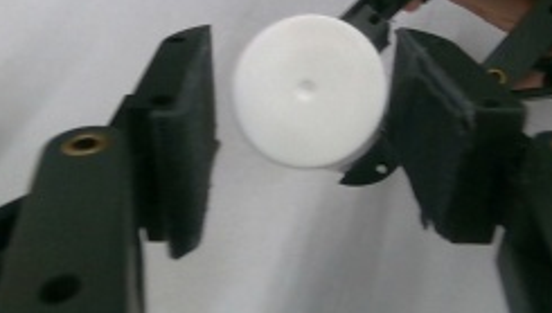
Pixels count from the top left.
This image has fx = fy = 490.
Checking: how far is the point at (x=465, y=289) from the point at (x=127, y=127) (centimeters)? 15.9 cm or so.
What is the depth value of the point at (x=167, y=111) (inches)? Its depth is about 3.2 in.
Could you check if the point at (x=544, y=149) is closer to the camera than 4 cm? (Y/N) N.
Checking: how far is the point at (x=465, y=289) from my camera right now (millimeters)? The camera is 194 mm from the point at (x=465, y=289).
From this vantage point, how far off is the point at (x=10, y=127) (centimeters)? Looks like 20.9 cm.
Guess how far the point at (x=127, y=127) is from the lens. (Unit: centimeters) Depth: 8.3 cm.
